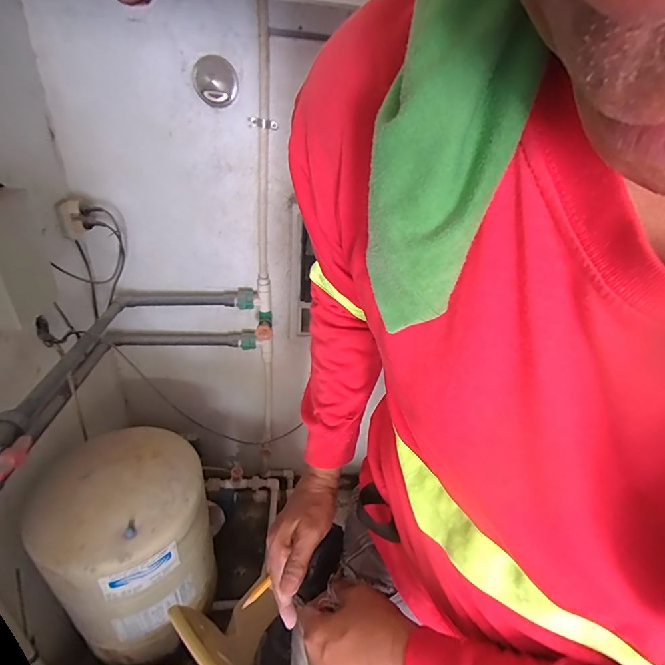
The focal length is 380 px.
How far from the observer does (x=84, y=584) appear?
2.692 ft

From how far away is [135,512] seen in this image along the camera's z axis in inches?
34.11

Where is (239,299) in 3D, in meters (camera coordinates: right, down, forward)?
(-0.308, -0.110, 1.269)

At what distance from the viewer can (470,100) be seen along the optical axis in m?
0.122

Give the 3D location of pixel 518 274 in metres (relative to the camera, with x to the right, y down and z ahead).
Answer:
(0.079, -0.024, 0.159)

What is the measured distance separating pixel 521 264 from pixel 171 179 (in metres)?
1.195

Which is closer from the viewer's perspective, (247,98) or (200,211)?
(247,98)

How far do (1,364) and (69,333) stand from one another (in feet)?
0.543

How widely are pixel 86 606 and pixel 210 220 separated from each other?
1026 millimetres

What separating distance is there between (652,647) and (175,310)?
130.6 centimetres

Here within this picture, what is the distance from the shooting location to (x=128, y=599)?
0.887m

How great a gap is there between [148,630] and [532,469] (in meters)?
1.238

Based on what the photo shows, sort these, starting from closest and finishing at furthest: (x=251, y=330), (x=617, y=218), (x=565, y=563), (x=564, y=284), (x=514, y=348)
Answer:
(x=617, y=218)
(x=564, y=284)
(x=514, y=348)
(x=565, y=563)
(x=251, y=330)

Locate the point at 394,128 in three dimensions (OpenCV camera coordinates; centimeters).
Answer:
(2.2, -7.2, 13.3)

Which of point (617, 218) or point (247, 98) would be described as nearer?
point (617, 218)

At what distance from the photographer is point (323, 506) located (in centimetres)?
40.7

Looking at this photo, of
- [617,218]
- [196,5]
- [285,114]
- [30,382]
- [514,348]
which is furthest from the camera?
[285,114]

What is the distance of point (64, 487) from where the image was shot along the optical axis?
2.900 ft

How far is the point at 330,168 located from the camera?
0.211 meters

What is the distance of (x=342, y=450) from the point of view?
43.7 centimetres

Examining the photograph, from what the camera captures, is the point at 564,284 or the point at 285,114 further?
the point at 285,114

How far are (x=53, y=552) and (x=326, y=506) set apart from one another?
2.447 ft

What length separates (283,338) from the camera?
1.424m
